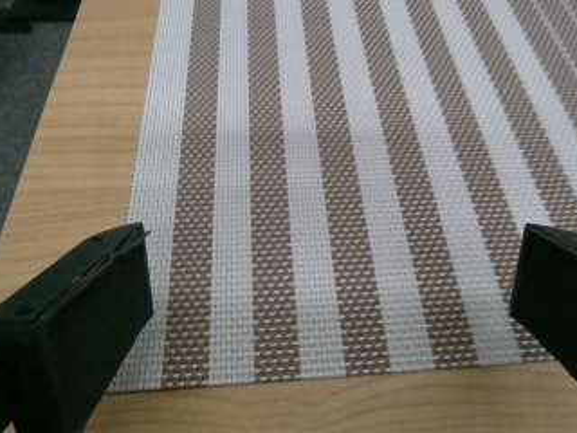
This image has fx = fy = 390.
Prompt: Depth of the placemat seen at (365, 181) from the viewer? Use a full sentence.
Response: In camera coordinates, the placemat seen at (365, 181) has a depth of 12.3 cm.

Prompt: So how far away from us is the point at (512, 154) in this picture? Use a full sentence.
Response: Along the camera's viewing axis, the point at (512, 154) is 12.8 cm out.

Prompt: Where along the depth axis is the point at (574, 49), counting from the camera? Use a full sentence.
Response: The camera is separated from the point at (574, 49) by 15.3 cm.

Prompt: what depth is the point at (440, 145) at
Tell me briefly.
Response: The camera depth at the point at (440, 145) is 13.0 cm.

